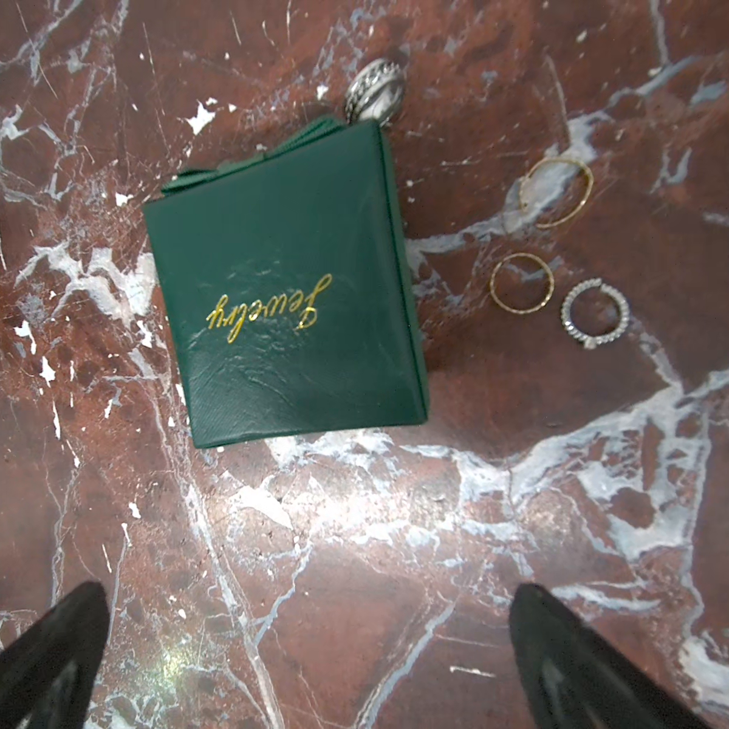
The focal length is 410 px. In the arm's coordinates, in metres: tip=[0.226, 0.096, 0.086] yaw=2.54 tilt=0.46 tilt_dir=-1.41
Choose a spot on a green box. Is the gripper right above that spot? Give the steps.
Green box: at (276, 234)
Where the gripper would land: (368, 469)
Gap right in the picture ≈ -0.024 m
Gap up in the picture ≈ 0.083 m
Picture right, in the arm's axes = (cos(yaw), sin(yaw)) = (cos(2.54), sin(2.54)) = (-0.824, 0.566)
Picture up, in the arm's axes = (-sin(yaw), cos(yaw)) = (-0.566, -0.824)
Move = gap right · picture right + gap up · picture up = -0.024 · (-0.824, 0.566) + 0.083 · (-0.566, -0.824) = (-0.027, -0.082) m
Goal = tip + move = (0.226, 0.096) + (-0.027, -0.082) = (0.199, 0.014) m
Distance to move = √((-0.027)² + (-0.082)²) = 0.086 m
Lined up (within 0.02 m)? 0.086 ≥ 0.02, so no
